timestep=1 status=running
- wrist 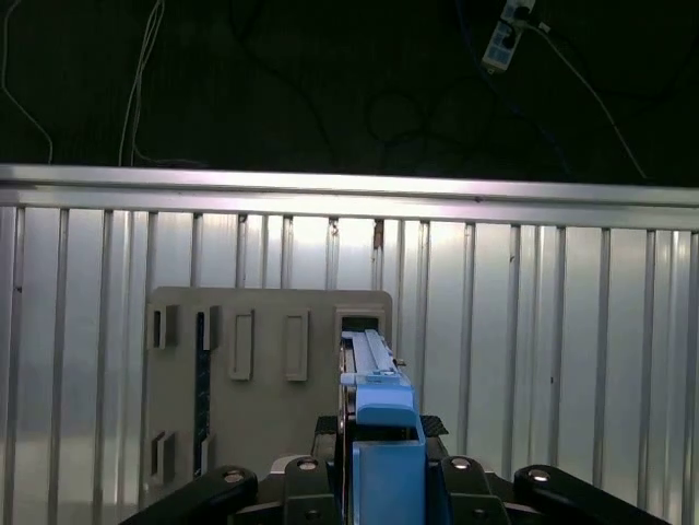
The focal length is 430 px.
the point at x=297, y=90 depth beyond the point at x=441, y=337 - 838 millimeters.
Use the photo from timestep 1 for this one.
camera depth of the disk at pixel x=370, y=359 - 185 millimeters.
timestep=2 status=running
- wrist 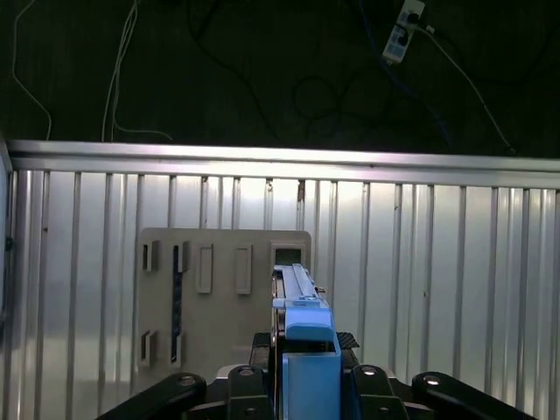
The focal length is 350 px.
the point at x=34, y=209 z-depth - 430 millimeters.
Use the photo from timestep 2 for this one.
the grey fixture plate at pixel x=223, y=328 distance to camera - 418 millimeters.
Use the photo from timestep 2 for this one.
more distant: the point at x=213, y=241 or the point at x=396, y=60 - The point at x=396, y=60.
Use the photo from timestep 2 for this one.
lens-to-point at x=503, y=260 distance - 425 millimeters.
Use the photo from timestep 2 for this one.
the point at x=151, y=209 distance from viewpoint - 430 millimeters.
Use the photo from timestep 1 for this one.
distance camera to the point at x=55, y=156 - 1233 millimeters.
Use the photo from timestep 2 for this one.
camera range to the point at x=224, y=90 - 1266 millimeters.
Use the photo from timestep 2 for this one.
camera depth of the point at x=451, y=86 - 1262 millimeters.
